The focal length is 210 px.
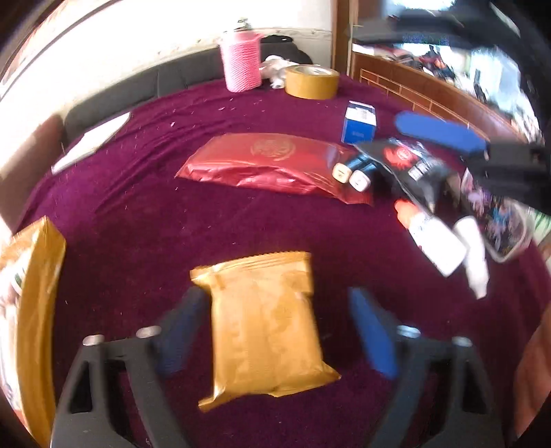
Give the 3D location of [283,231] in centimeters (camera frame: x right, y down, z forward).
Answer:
(0.5, -0.1, 14.7)

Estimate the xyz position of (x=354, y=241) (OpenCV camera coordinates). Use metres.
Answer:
(0.054, 0.006, 0.139)

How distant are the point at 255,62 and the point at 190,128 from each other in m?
0.225

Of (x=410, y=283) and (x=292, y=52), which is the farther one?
(x=292, y=52)

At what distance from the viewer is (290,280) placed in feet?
0.325

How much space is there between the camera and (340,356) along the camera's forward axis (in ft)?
0.311

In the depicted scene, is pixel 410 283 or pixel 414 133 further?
pixel 410 283

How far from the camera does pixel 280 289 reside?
0.095 m

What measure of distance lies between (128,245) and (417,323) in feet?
0.715

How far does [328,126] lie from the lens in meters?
0.249

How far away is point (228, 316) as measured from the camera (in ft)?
0.279

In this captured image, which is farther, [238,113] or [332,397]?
[238,113]

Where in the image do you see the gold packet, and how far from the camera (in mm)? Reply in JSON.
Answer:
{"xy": [265, 327], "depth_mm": 82}

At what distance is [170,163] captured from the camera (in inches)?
8.26

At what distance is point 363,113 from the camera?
20.8 centimetres

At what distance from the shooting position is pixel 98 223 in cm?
16.0

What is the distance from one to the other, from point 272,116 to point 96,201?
0.861ft

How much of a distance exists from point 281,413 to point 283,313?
5.6 centimetres
